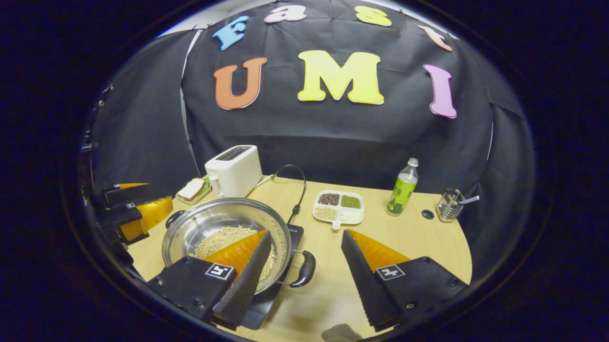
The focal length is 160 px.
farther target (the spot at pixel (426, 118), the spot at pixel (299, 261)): the spot at pixel (426, 118)
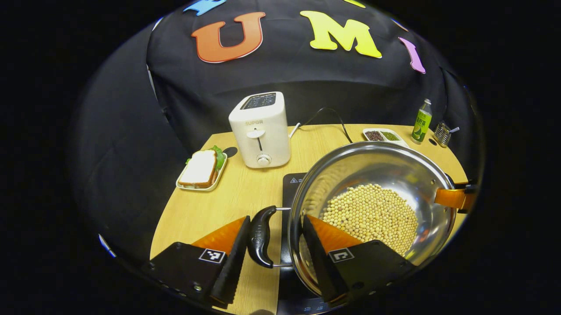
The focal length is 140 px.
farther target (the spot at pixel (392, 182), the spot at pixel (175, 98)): the spot at pixel (175, 98)
